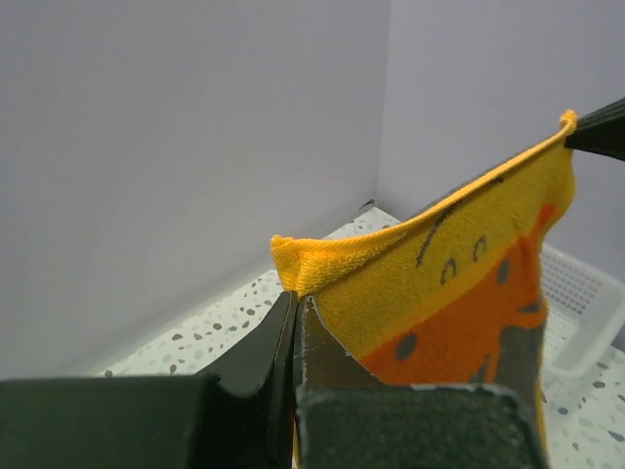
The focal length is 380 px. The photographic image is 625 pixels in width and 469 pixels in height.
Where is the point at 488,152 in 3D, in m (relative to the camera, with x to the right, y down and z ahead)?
(0.345, -0.172, 0.769)

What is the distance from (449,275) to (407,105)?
747 mm

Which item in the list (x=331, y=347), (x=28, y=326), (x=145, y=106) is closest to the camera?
(x=331, y=347)

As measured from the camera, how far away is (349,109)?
84.2 cm

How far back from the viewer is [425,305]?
0.195 m

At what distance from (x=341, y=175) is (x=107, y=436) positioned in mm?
922

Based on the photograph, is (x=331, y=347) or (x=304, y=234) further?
(x=304, y=234)

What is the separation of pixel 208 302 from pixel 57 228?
1.064ft

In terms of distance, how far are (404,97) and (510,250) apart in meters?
0.705

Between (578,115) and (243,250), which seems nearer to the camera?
(578,115)

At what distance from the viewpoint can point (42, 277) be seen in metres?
0.571

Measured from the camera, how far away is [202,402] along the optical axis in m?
0.036

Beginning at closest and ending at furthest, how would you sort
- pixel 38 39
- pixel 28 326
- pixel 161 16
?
pixel 38 39 < pixel 161 16 < pixel 28 326

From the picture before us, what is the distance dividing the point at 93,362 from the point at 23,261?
0.246 m

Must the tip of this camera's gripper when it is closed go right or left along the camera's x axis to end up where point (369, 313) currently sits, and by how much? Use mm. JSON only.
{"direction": "right", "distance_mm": 31}

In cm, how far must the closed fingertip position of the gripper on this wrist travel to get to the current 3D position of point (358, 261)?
2.9

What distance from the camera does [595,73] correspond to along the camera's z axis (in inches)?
22.91

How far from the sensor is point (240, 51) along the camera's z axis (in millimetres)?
611

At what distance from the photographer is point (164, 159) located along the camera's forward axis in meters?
0.613

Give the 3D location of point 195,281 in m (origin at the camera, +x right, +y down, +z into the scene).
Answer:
(-0.252, 0.091, 0.780)

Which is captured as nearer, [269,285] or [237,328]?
[237,328]

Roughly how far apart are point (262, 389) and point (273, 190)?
76.1 cm

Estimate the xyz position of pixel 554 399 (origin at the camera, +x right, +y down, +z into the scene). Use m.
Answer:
(0.390, 0.268, 0.624)

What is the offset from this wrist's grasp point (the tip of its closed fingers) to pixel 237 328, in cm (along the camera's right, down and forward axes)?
(-15.0, 15.4, 59.6)

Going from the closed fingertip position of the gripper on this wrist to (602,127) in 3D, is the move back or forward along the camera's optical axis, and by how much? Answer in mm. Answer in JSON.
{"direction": "forward", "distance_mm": 87}

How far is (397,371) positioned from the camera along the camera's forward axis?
195mm

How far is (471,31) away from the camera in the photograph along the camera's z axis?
69.1cm
